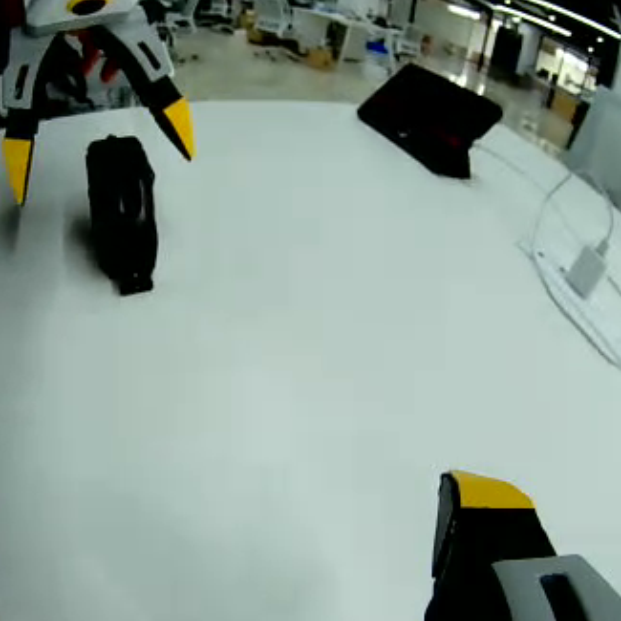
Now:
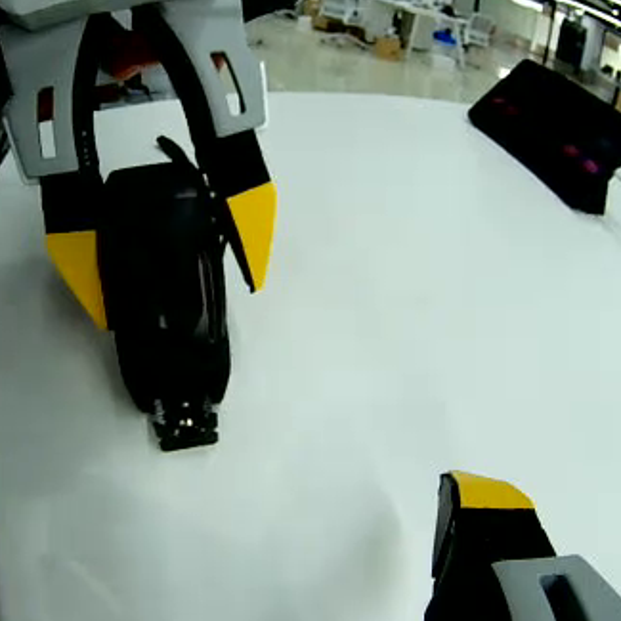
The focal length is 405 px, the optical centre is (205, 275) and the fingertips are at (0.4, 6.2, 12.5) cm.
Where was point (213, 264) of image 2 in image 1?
[146, 188]
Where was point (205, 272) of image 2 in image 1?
[143, 189]
